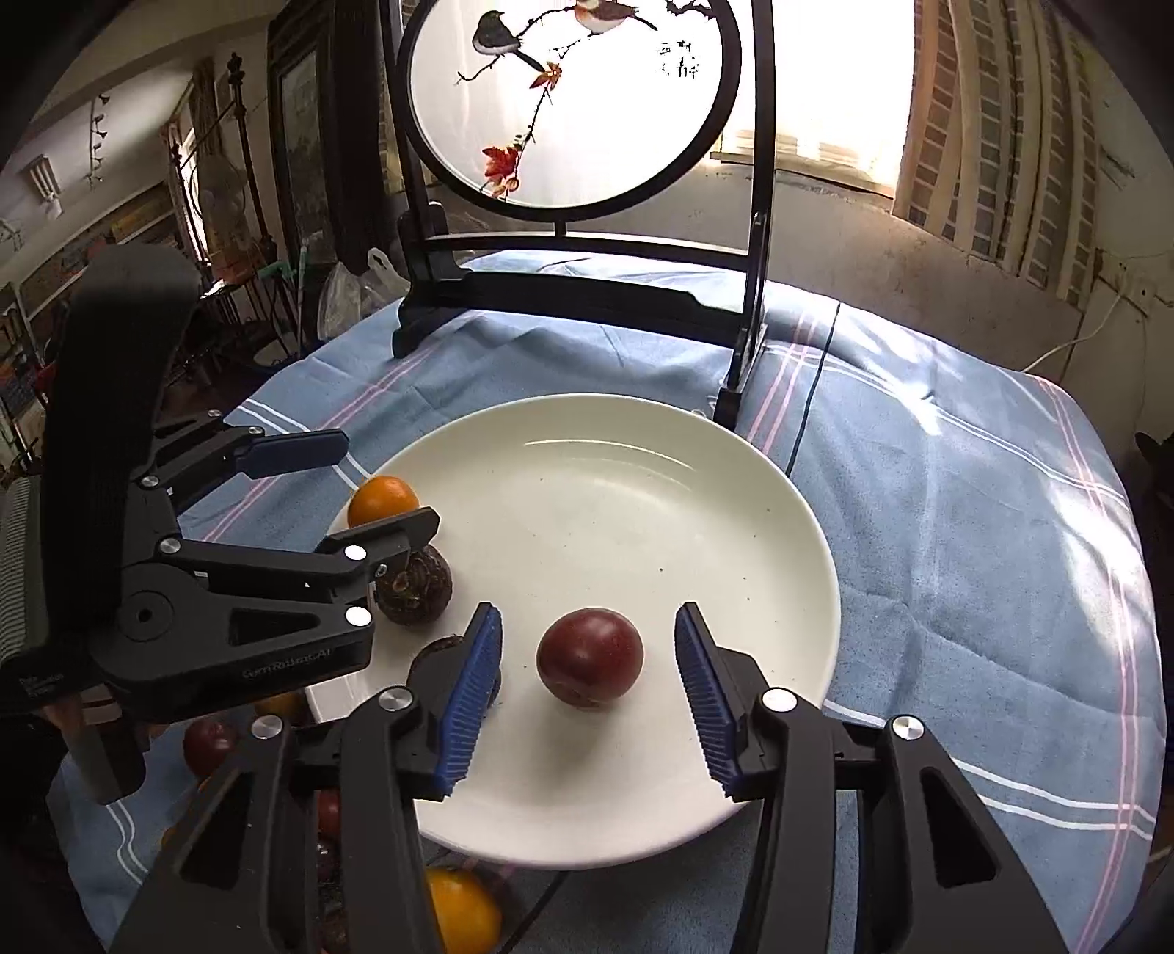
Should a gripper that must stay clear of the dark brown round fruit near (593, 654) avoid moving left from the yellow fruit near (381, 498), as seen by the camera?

no

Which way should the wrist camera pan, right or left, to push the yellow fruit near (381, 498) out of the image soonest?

right

